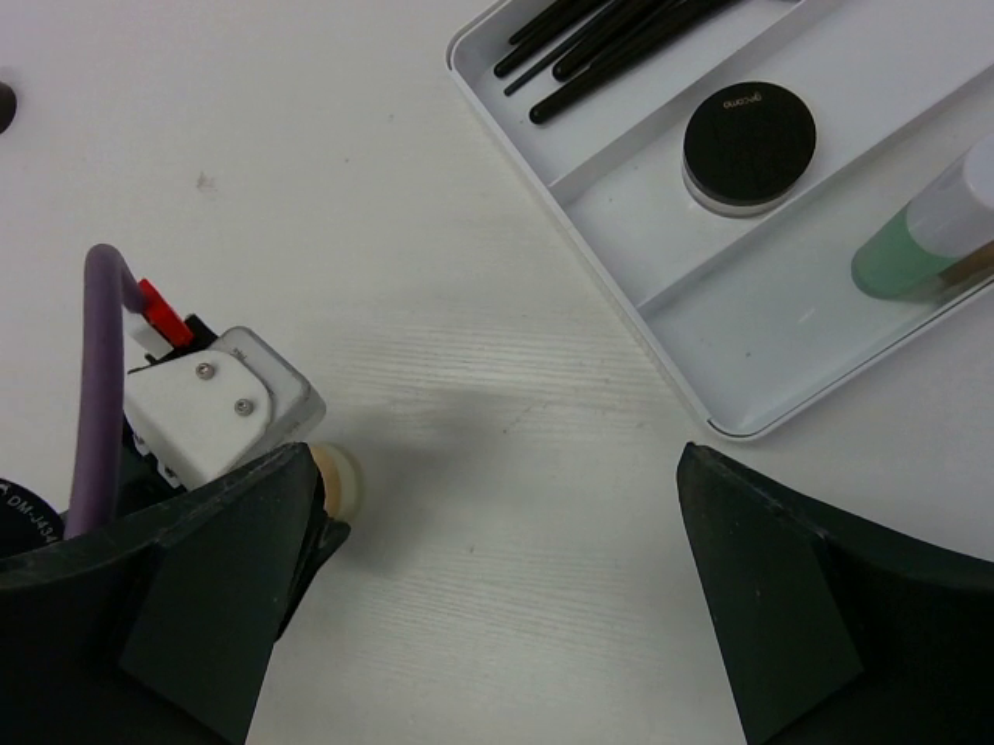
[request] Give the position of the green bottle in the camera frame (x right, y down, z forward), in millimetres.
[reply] (168, -49, 241)
